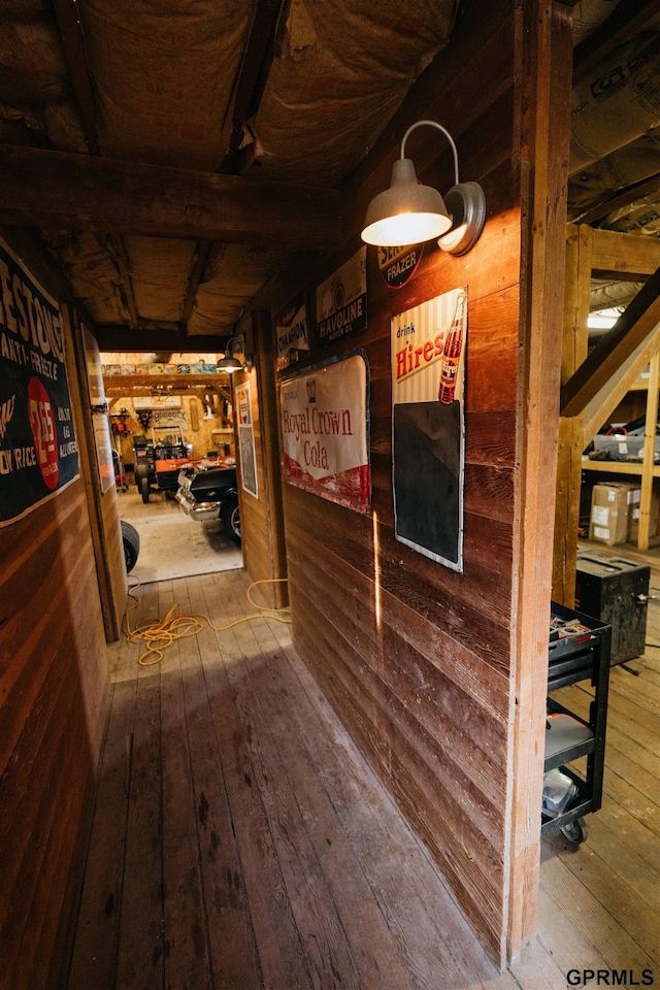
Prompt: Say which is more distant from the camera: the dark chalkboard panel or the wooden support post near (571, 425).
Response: the wooden support post

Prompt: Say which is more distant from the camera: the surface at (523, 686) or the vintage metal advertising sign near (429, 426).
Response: the vintage metal advertising sign near (429, 426)

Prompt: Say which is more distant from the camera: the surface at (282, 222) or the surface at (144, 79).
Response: the surface at (282, 222)

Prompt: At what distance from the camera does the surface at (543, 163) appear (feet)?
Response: 3.6 feet

